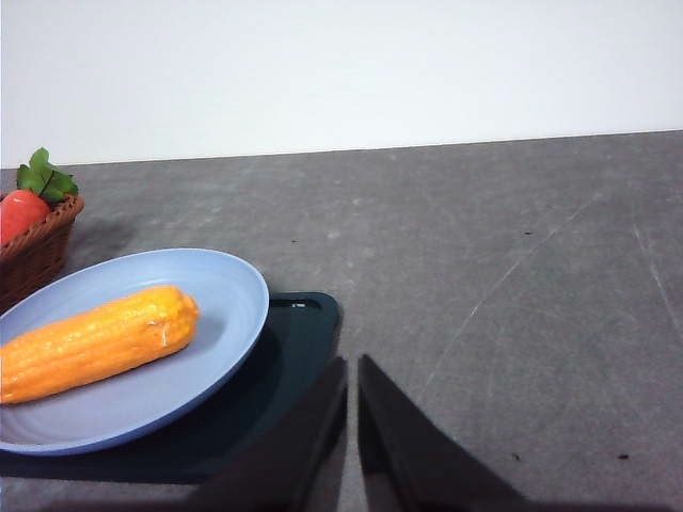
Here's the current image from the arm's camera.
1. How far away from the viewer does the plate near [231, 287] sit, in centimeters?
37.6
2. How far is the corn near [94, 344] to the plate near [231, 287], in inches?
4.2
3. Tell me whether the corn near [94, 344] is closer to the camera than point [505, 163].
Yep
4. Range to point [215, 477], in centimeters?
7.1
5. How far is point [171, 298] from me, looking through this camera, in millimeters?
308
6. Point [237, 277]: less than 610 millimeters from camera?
Yep
